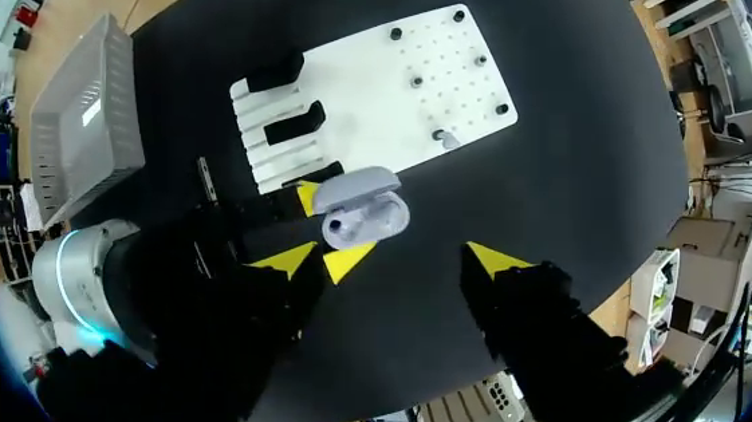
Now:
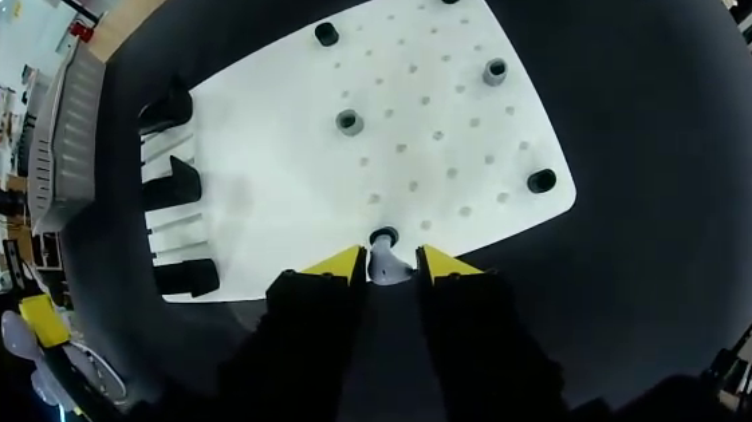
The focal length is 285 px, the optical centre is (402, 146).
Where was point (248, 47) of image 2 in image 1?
[332, 33]
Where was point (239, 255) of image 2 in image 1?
[353, 156]
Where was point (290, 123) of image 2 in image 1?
[379, 82]
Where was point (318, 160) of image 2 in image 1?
[399, 100]
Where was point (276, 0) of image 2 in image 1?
[346, 3]
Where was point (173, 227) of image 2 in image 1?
[283, 156]
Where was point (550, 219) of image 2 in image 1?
[506, 126]
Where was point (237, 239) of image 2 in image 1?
[349, 150]
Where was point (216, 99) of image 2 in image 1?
[317, 67]
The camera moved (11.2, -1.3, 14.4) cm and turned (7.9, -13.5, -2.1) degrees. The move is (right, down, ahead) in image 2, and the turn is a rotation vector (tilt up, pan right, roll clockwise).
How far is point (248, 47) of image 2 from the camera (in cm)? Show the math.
Match in image 1: (332, 33)
Lens distortion: too large to triangulate
Depth by eye ≈ 17.9 cm
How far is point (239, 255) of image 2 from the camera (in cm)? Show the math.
Match in image 1: (353, 156)
Lens distortion: too large to triangulate
Depth by eye ≈ 14.2 cm
